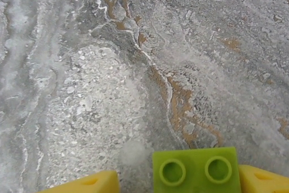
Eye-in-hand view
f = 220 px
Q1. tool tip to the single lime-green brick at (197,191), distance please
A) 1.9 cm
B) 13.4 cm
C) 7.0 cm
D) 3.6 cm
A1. A

